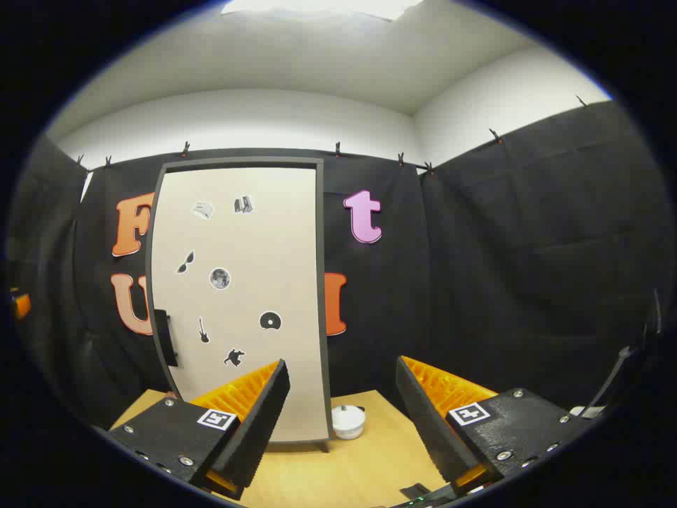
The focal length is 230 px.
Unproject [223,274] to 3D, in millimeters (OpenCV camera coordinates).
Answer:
(-231, 46, 411)

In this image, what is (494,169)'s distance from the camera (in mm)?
748

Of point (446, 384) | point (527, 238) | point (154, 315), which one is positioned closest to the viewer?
point (446, 384)

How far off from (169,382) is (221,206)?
19.26 inches

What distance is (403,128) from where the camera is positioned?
1.76 meters

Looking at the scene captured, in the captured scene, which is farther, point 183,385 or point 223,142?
point 223,142

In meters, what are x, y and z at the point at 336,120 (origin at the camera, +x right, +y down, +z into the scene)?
(-0.013, -1.227, 1.528)

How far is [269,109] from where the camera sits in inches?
53.18

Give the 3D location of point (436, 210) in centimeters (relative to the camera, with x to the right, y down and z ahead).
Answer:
(52.0, -26.4, 110.5)

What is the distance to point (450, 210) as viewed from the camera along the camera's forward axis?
101.4 centimetres

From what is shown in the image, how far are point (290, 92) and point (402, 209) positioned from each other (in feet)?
5.12

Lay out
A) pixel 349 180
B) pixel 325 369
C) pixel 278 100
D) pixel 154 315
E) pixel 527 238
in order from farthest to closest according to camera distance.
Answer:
1. pixel 278 100
2. pixel 349 180
3. pixel 527 238
4. pixel 325 369
5. pixel 154 315

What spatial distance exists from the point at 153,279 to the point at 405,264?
102.7 centimetres

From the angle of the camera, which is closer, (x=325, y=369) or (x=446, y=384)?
(x=446, y=384)

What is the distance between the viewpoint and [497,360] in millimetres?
671

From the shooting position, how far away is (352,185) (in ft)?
3.50

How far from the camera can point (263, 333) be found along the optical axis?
42.1 centimetres

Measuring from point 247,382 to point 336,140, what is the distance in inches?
68.16

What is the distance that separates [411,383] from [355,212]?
3.250 ft

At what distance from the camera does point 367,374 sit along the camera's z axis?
97.7 cm

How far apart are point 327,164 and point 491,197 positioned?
78.9 centimetres

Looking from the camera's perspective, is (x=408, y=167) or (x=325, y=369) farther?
(x=408, y=167)

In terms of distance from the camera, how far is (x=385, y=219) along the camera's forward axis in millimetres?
1093
